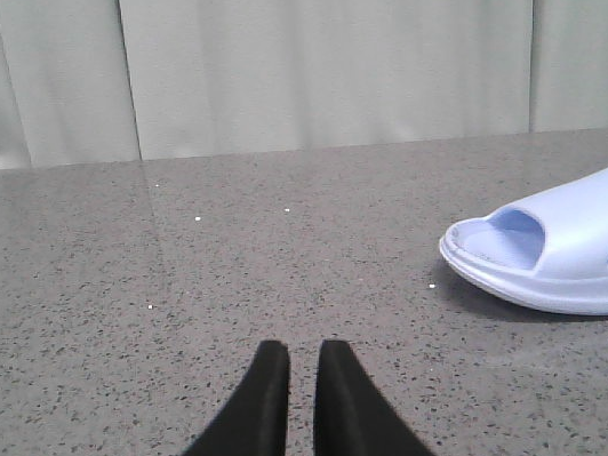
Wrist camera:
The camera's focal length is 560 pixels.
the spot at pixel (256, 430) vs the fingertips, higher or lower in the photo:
lower
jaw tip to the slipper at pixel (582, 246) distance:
21.7 centimeters
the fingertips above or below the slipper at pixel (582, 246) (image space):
below
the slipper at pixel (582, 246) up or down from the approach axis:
down
